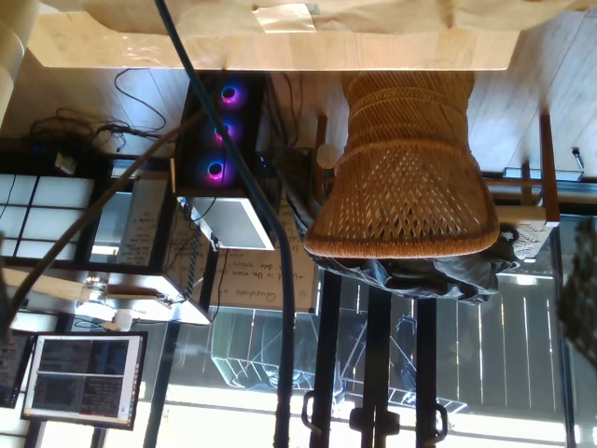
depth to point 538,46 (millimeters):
1656
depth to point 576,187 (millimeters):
2454
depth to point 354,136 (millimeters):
1729
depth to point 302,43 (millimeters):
687
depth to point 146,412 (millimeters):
2685
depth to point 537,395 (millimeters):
3026
